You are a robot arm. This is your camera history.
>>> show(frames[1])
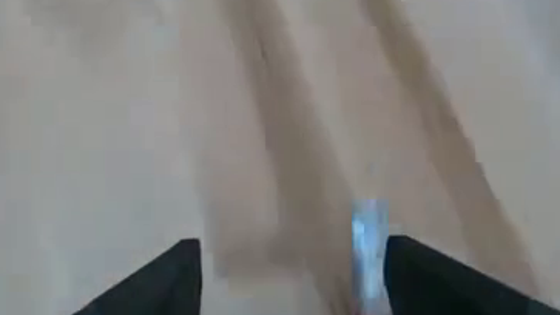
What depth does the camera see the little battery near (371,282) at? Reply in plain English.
The camera sees the little battery near (371,282) at a depth of 12.8 cm.
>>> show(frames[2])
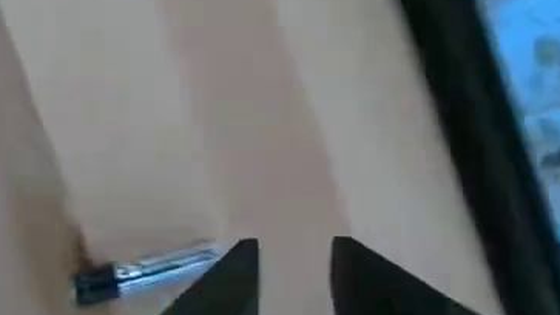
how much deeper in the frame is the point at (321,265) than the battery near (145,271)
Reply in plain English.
The distance from the camera to the point at (321,265) exceeds that to the battery near (145,271) by 2.4 cm.
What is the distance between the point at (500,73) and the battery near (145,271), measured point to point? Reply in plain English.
The point at (500,73) and the battery near (145,271) are 14.2 cm apart.
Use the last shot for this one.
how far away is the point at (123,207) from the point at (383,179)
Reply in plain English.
The vector from the point at (383,179) to the point at (123,207) has a length of 9.1 cm.
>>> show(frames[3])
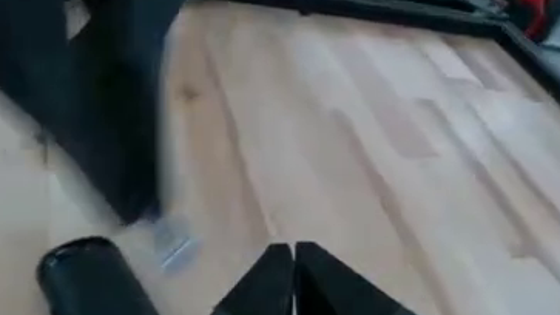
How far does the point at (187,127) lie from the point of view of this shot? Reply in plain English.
The depth of the point at (187,127) is 35.0 cm.
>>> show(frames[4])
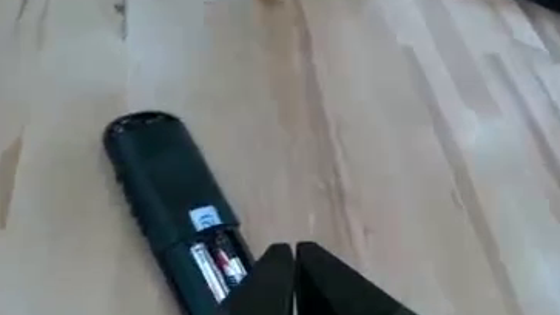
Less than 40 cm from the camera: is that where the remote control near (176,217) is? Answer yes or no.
Yes.
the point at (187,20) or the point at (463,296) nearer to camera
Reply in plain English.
Out of the point at (187,20) and the point at (463,296), closest to the camera is the point at (463,296).
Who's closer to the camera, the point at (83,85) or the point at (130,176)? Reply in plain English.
From the camera's viewpoint, the closer of the point at (83,85) and the point at (130,176) is the point at (130,176).
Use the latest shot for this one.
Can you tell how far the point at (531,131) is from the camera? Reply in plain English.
Looking through the camera, the point at (531,131) is about 42.3 cm away.
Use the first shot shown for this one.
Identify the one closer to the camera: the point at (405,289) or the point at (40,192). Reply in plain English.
Of the point at (405,289) and the point at (40,192), the one in front from the camera's view is the point at (405,289).
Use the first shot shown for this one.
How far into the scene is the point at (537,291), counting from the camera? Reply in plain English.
The z-distance from the camera to the point at (537,291) is 13.2 cm.
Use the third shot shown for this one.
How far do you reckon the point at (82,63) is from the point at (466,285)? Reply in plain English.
A straight line from the point at (82,63) to the point at (466,285) would be 27.3 cm long.
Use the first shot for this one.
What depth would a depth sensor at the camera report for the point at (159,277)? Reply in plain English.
The point at (159,277) appears at a camera distance of 8.2 cm.
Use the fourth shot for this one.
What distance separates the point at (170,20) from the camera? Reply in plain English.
The estimated depth of the point at (170,20) from the camera is 30.8 cm.
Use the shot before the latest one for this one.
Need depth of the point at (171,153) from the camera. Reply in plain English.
The camera's distance to the point at (171,153) comes out to 32.6 cm.
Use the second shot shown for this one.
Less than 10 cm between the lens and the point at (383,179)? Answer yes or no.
No.
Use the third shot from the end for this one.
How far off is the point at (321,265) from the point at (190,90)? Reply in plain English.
The point at (190,90) and the point at (321,265) sit about 7.1 cm from each other.
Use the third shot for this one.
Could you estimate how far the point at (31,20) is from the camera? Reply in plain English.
The camera sees the point at (31,20) at a depth of 13.1 cm.
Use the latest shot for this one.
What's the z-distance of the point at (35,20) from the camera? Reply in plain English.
The picture puts the point at (35,20) at a depth of 26.0 cm.
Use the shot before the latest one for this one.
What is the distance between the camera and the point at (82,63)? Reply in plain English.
The point at (82,63) sits 14.6 cm from the camera.
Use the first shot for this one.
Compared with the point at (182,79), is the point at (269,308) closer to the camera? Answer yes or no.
Yes.
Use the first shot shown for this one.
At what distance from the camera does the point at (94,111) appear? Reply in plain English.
The z-distance from the camera to the point at (94,111) is 14.3 cm.
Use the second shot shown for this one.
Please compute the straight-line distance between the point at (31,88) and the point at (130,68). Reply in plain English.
Straight-line distance, the point at (31,88) to the point at (130,68): 2.9 cm.
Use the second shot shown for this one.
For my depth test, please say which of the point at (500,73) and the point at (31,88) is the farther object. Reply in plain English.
Of the point at (500,73) and the point at (31,88), the more distant from the viewpoint is the point at (500,73).
